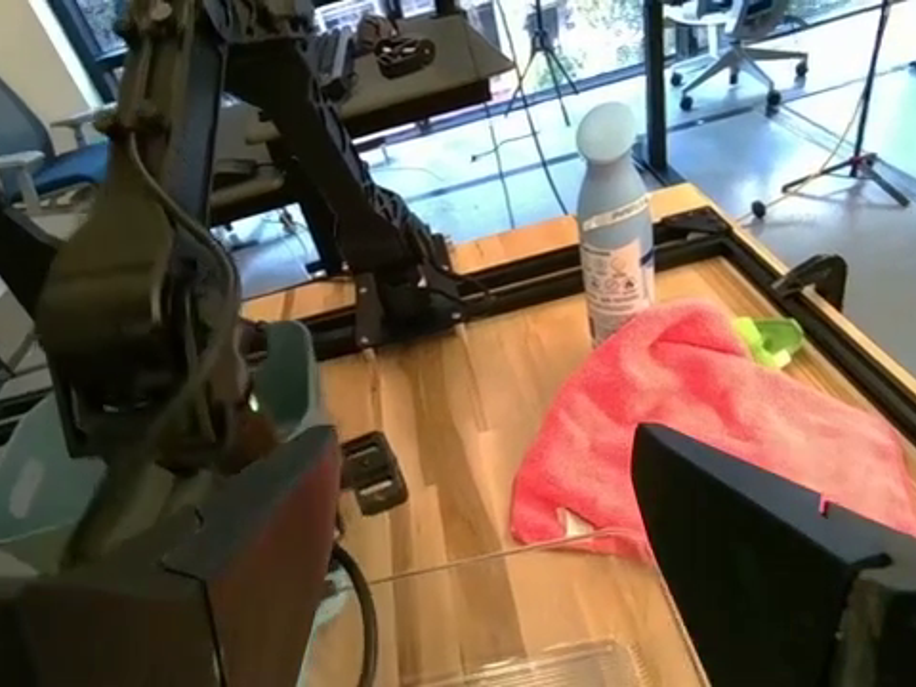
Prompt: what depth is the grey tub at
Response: Around 53 cm.

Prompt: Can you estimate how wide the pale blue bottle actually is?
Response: Around 5 cm.

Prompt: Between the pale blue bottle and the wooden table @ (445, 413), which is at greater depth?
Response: The wooden table.

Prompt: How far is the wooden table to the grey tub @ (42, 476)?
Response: Around 36 cm.

